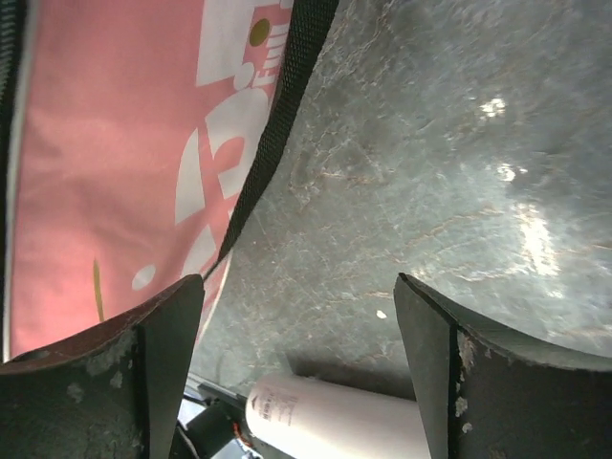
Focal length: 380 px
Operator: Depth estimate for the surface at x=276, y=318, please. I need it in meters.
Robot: Its depth is about 0.368m.
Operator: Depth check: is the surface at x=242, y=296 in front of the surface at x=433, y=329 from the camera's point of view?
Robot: no
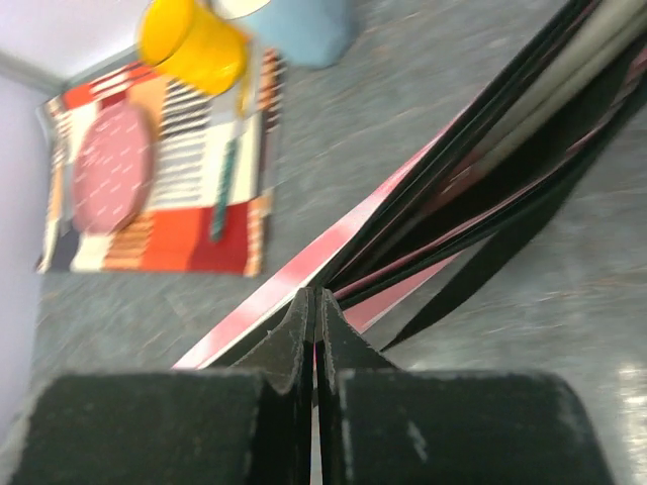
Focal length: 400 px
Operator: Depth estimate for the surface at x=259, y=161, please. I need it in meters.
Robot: Its depth is about 0.417m.
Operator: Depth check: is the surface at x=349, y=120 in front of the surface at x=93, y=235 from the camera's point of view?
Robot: yes
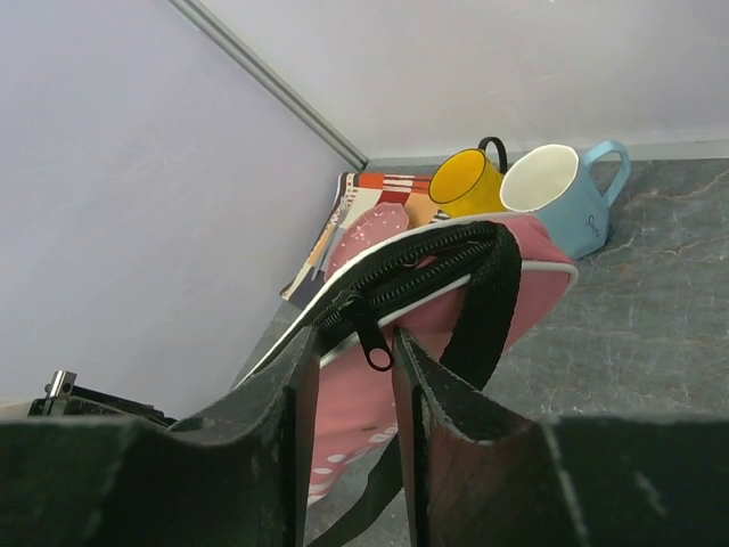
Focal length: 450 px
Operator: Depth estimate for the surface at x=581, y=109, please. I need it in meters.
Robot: Its depth is about 0.536m.
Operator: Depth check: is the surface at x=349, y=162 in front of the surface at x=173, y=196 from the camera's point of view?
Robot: no
